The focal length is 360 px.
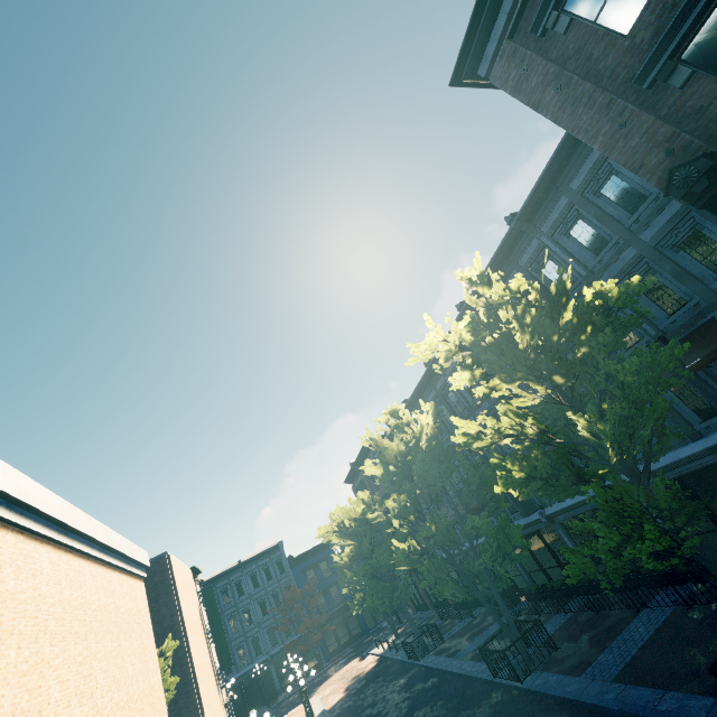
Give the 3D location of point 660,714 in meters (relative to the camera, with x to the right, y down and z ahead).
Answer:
(6.78, 7.98, 8.05)

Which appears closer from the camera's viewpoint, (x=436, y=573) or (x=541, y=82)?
(x=541, y=82)

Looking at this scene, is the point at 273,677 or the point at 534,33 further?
the point at 273,677

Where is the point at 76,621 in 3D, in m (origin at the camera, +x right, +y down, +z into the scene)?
(-6.61, 6.17, 8.41)

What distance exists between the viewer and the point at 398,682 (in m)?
20.6

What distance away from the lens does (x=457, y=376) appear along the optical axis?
877cm

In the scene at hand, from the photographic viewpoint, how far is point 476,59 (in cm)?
973

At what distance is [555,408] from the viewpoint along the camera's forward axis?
10156 millimetres

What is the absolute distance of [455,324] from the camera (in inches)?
325

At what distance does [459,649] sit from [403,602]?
6050 mm

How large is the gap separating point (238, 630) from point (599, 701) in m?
41.8

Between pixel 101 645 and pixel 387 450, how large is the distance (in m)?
11.5

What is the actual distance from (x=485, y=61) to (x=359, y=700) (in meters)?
31.2

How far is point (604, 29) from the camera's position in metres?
7.54

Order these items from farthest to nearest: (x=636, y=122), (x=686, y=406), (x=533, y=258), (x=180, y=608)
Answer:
1. (x=180, y=608)
2. (x=533, y=258)
3. (x=686, y=406)
4. (x=636, y=122)

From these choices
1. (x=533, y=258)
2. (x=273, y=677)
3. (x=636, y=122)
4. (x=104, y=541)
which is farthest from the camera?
(x=273, y=677)

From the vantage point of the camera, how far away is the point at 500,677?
1370cm

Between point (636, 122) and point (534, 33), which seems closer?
point (636, 122)

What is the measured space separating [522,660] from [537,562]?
6.50 meters

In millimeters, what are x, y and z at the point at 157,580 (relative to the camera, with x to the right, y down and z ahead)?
(-11263, 12455, 20078)

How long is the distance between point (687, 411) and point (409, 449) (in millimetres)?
9606

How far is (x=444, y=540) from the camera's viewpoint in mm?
14422

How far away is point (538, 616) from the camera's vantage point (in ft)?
56.9
